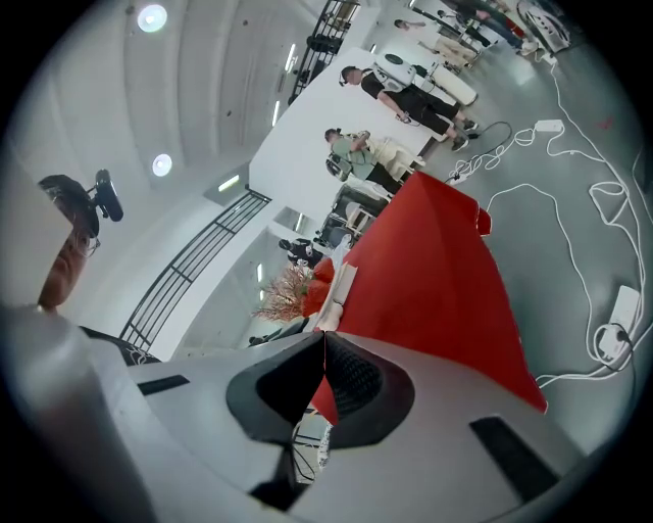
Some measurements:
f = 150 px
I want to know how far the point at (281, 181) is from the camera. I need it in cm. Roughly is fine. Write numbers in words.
three hundred fifty-six centimetres
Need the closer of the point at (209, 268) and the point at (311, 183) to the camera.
the point at (209, 268)
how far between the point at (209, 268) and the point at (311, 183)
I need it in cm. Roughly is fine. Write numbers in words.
two hundred eighty-eight centimetres
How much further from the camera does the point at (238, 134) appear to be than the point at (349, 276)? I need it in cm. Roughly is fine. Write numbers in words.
three hundred seventy-three centimetres
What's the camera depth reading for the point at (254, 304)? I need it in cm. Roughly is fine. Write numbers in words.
five hundred three centimetres
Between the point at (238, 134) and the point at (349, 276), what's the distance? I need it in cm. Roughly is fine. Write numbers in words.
six hundred seventy-six centimetres
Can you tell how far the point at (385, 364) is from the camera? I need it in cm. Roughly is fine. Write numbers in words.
six centimetres
